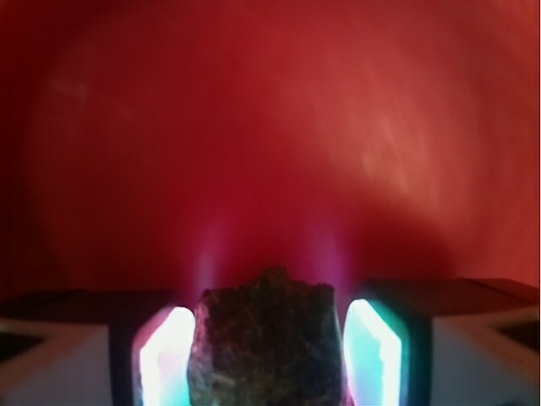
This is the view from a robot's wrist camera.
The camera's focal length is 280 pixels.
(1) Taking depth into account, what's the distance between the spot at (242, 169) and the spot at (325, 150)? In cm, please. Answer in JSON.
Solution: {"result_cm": 2.0}
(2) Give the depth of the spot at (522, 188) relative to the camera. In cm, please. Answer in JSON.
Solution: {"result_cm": 6.7}
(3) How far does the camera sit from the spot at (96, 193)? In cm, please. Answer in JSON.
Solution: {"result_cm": 6.6}
